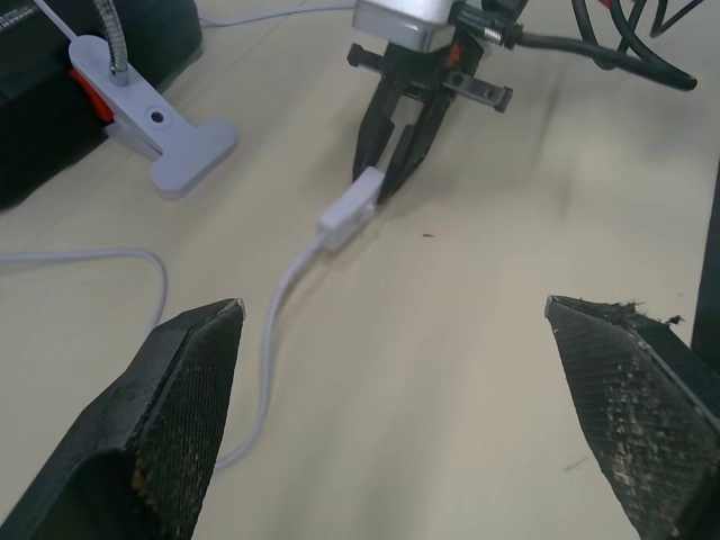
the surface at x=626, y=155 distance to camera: 31.8 cm.
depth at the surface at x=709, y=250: 27.4 cm.
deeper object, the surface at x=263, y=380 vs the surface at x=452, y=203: The surface at x=452, y=203.
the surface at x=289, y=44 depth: 41.0 cm.
